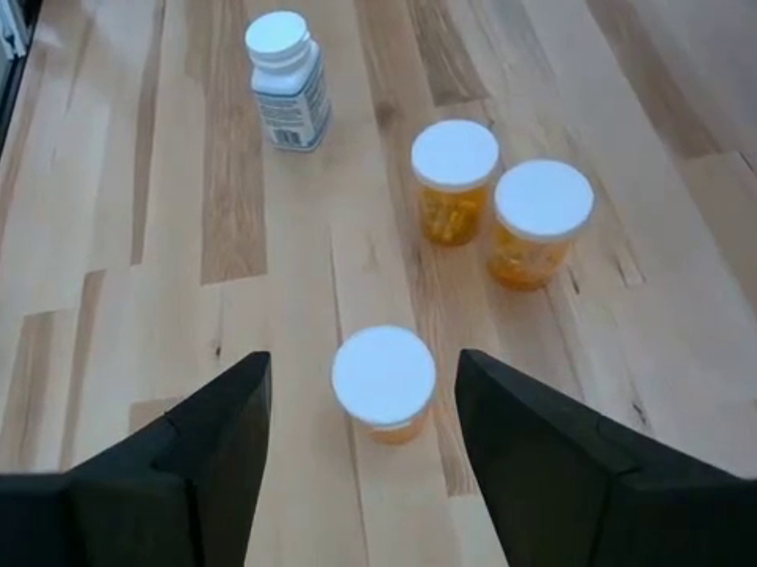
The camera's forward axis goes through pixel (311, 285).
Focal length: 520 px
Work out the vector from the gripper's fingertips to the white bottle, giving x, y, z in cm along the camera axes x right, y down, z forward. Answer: (-3.1, -16.4, 20.2)
